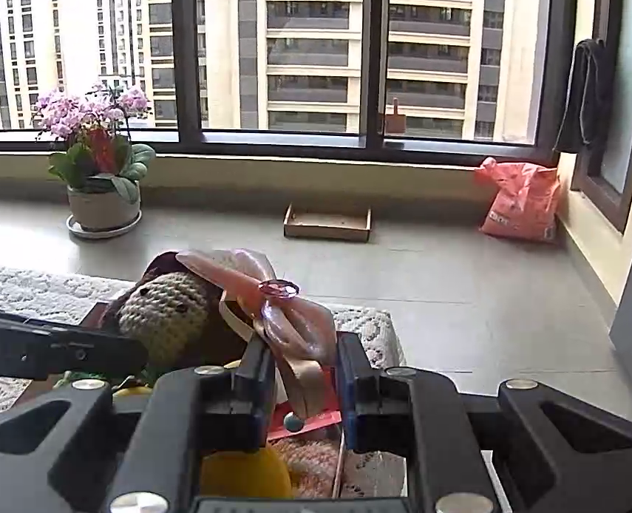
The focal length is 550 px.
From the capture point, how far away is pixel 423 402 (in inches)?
3.64

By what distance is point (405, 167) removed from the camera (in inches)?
75.23

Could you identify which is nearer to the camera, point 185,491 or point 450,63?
point 185,491

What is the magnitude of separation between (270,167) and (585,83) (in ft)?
3.663

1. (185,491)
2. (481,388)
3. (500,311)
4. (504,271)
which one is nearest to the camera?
(185,491)

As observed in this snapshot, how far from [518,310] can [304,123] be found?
1032 mm

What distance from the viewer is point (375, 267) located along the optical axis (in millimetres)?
1661

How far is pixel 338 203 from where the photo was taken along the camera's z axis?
1989 millimetres

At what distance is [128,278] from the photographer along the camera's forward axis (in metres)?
1.578

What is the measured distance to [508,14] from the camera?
1736mm

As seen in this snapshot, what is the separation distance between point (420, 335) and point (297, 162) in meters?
0.846

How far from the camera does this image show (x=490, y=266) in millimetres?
1670

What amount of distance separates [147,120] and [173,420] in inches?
84.41

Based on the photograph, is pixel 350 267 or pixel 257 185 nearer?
pixel 350 267

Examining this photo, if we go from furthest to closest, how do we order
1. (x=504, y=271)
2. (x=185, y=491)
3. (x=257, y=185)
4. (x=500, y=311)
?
1. (x=257, y=185)
2. (x=504, y=271)
3. (x=500, y=311)
4. (x=185, y=491)

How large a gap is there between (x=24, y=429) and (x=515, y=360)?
1.328 metres

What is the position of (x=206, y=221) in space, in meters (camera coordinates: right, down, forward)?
(-0.383, -0.121, 1.909)

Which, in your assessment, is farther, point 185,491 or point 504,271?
point 504,271

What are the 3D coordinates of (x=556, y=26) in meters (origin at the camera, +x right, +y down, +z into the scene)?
(0.853, -0.789, 1.680)

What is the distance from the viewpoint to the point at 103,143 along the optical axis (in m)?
1.699

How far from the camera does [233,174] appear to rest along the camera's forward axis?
1.984 metres

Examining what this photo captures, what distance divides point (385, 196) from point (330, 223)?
258 mm

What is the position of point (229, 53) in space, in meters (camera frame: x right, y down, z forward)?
(-0.312, -0.731, 1.883)
